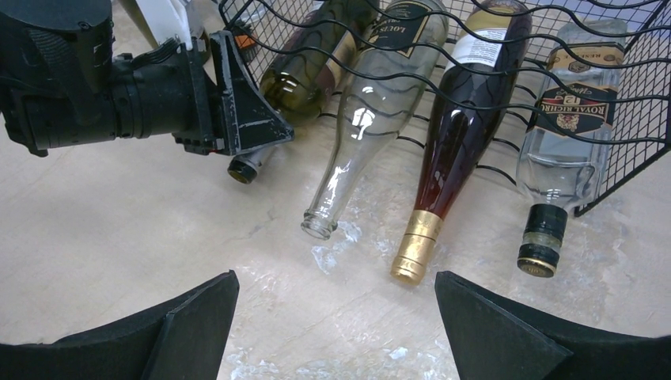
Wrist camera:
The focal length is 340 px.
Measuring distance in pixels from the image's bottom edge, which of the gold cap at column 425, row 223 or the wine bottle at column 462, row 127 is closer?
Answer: the gold cap
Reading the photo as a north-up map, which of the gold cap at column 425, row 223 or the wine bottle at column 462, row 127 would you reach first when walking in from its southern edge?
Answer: the gold cap
